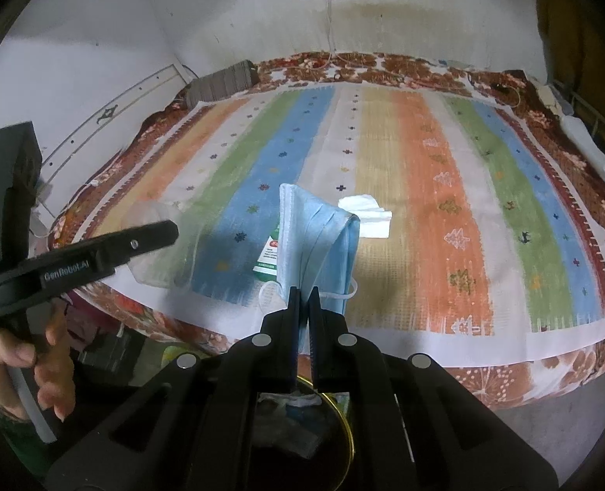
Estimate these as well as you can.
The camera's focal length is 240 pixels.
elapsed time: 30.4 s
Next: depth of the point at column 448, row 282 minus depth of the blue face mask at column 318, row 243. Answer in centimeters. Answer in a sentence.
The additional distance from the camera to the point at column 448, row 282, beyond the blue face mask at column 318, row 243, is 15.2 cm.
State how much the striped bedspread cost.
I can't tell the bedspread's price from a photo.
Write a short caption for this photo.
Gripper holding a mask near a striped bed
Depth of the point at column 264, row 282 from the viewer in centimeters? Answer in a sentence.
The photo places the point at column 264, row 282 at a depth of 31.3 cm.
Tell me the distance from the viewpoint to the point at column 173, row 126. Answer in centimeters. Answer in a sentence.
The depth of the point at column 173, row 126 is 83.3 cm.
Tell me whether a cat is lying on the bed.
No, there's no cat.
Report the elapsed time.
30.4 s
